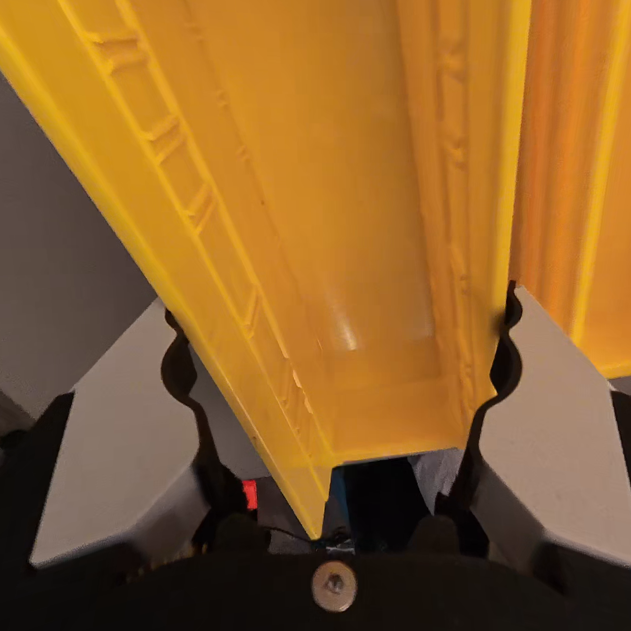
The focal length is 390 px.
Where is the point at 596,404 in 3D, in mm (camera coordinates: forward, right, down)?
(76, 58, 18)

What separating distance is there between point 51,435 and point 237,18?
0.157 m

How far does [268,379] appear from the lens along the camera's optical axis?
17.3cm

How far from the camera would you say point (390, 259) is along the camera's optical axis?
22.2 centimetres

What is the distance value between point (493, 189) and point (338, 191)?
0.347ft

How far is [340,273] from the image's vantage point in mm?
230

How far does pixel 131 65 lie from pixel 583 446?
147mm

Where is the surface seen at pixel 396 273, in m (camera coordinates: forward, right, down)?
(0.227, 0.049, -0.026)

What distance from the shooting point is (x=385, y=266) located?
0.224 meters

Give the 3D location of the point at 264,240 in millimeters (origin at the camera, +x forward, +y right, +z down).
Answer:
(190, -23, -37)

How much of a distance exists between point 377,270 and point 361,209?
40 millimetres

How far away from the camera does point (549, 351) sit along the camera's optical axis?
0.298 feet

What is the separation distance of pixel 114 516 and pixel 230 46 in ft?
0.553

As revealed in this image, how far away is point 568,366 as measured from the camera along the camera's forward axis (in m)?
0.086

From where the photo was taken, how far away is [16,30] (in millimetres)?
85

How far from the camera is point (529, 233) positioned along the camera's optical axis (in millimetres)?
163

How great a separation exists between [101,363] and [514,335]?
10.2 cm

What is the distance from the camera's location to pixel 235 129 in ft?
0.581
